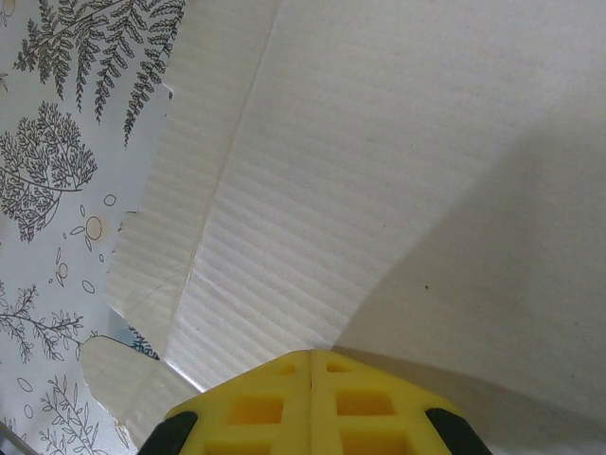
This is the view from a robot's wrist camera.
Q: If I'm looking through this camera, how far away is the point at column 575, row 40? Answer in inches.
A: The depth of the point at column 575, row 40 is 2.8in.
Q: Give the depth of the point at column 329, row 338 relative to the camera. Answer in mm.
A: The point at column 329, row 338 has a depth from the camera of 95mm.
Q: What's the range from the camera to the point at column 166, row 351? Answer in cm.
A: The point at column 166, row 351 is at a depth of 12.1cm.
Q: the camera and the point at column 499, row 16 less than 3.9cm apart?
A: no
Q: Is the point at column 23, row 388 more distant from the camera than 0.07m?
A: yes
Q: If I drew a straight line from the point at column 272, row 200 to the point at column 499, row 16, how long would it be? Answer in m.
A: The estimated distance from the point at column 499, row 16 to the point at column 272, row 200 is 0.068m.
